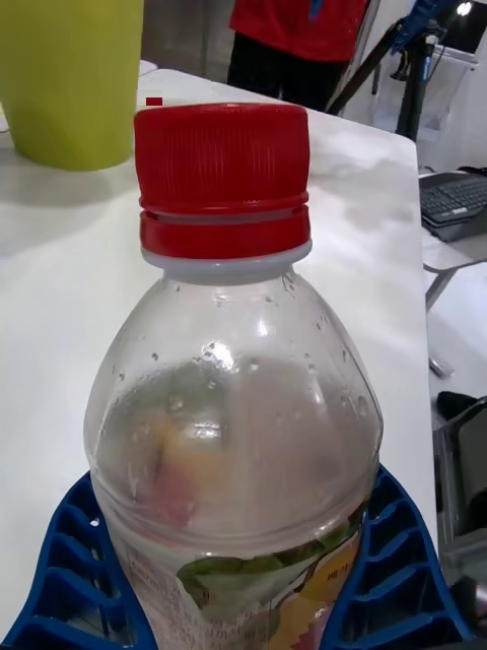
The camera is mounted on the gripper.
| depth to the point at (176,6) (centimetres) | 290.6 |
| closer to viewer the point at (123,179) vs the laptop at (456,199) | point at (123,179) |
| camera depth of the point at (341,77) (centimetres) | 148.2 |
| depth at the point at (33,448) (centimetres) | 26.0 |
| the laptop at (456,199)–the point at (330,153) distance (centimetres) | 49.0 |
| farther from viewpoint the point at (45,481) vs the point at (439,437) | point at (439,437) |
